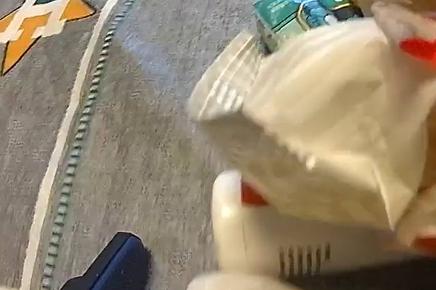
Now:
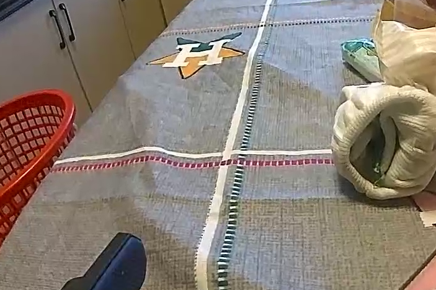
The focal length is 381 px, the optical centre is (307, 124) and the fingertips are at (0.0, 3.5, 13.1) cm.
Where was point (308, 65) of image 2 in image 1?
[193, 43]
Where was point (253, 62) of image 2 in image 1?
[101, 36]
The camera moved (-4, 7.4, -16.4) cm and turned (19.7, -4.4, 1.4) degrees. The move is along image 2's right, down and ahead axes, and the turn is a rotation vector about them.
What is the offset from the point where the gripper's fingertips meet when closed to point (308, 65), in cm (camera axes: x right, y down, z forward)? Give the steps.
Match in image 1: (193, 43)
Lens distortion: small
Corrected for the turn = (193, 43) rotated by (-19.7, 4.4, -1.4) degrees = (225, 178)
Parallax in y = 178 - 65 = 113 px
Pixels from centre = 178 - 124 = 54 px
Depth = (focal length · move down - pixels from centre · move ahead) / parallax = (381 · 7.4 - 54 · (-16.4)) / 113 = (2819.4 - (-885.6)) / 113 = 3705 / 113 = 32.8 cm
Right of the camera = (x - centre x) · depth / focal length = (308 - 307) · 32.8 / 381 = 0.1 cm
Down from the camera = (y - centre y) · depth / focal length = (65 - 124) · 32.8 / 381 = -5.1 cm
From the fingertips = (right, down, depth) - fingertips = (0.1, -5.1, 32.8) - (0.0, 3.5, 13.1) = (0.1, -8.6, 19.7) cm
Between the fingers? no
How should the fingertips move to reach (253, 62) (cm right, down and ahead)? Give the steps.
Match in image 1: (101, 36)
Lens distortion: too large to triangulate
Depth by eye ≈ 34.5 cm
Right of the camera = (x - centre x) · depth / focal length = (253 - 307) · 34.5 / 381 = -4.9 cm
Down from the camera = (y - centre y) · depth / focal length = (62 - 124) · 34.5 / 381 = -5.6 cm
From the fingertips = (right, down, depth) - fingertips = (-4.9, -5.6, 34.5) - (0.0, 3.5, 13.1) = (-4.9, -9.1, 21.4) cm
Between the fingers? no
